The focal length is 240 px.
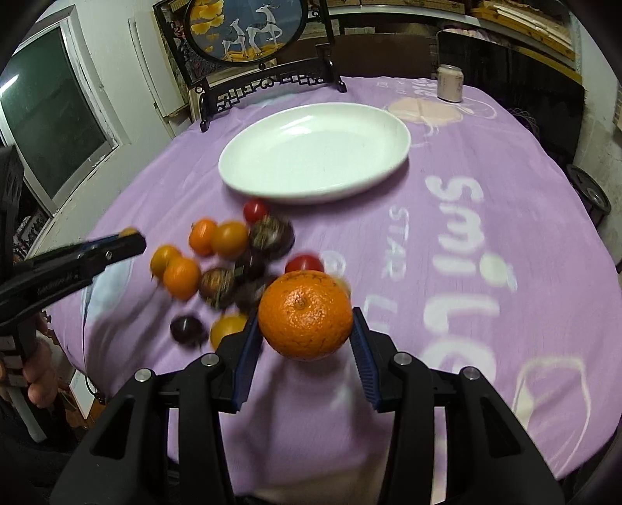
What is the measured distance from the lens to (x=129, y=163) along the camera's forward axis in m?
1.022

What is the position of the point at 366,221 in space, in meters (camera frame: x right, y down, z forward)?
(0.056, -0.031, 0.226)

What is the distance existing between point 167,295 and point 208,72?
164.6 centimetres

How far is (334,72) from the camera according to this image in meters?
0.489

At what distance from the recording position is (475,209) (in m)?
0.206

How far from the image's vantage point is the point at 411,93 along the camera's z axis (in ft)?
1.467

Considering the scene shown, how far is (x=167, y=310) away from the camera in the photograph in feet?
0.662

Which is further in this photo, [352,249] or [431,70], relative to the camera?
[431,70]

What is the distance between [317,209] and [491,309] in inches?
7.56

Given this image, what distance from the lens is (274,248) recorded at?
20.6 centimetres

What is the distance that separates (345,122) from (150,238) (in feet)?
1.113

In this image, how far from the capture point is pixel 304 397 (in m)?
0.139

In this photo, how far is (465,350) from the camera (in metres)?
0.134

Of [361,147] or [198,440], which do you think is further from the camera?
[361,147]

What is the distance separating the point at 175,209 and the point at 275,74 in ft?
1.559

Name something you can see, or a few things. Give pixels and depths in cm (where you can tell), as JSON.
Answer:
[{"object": "empty white oval plate", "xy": [271, 186]}, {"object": "small pale jar", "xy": [449, 82], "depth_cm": 36.3}]

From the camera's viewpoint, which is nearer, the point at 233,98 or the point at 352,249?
the point at 352,249

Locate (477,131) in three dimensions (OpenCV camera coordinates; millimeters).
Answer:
(297, -214, 297)
